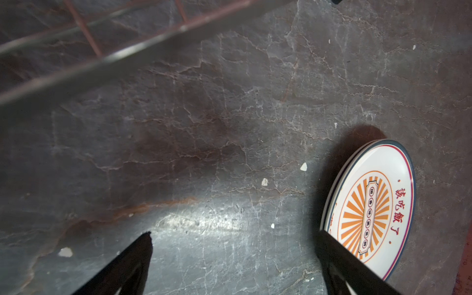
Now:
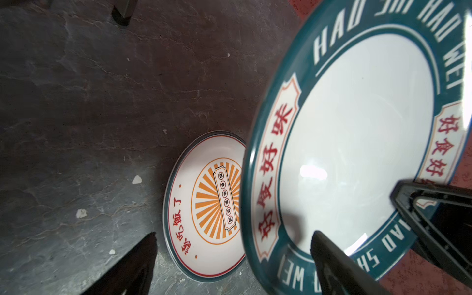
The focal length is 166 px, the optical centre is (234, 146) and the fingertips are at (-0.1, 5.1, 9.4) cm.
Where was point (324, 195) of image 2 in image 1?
out of view
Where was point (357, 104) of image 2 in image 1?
out of view
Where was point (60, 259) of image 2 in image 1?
[245, 215]
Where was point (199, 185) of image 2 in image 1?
[352, 194]
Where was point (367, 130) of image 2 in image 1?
out of view
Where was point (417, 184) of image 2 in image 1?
out of view
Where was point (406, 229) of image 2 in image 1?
out of view
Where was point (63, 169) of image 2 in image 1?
[264, 138]
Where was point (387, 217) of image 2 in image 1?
out of view
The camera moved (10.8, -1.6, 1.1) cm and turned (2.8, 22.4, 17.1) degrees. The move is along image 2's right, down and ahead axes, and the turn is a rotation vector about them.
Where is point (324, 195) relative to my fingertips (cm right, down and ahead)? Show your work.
In image 1: out of view, so can't triangulate
Depth by eye: about 9.8 cm
Right of the camera: about 5.3 cm
Down from the camera: about 2.7 cm
From the fingertips = (right, down, depth) - fingertips = (5.3, 2.7, 9.8) - (-0.1, 5.1, 9.4) = (5.4, -2.4, 0.4) cm
Between the fingers? no
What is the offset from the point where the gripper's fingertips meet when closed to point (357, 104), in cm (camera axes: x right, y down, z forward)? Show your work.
In image 1: out of view, so can't triangulate
Depth by eye: about 8.9 cm
Right of the camera: about 6.6 cm
Down from the camera: about -2.1 cm
From the fingertips = (right, down, depth) - fingertips = (6.6, -2.1, 8.9) - (-0.1, 5.1, 9.4) = (6.7, -7.2, -0.5) cm
Between the fingers? no
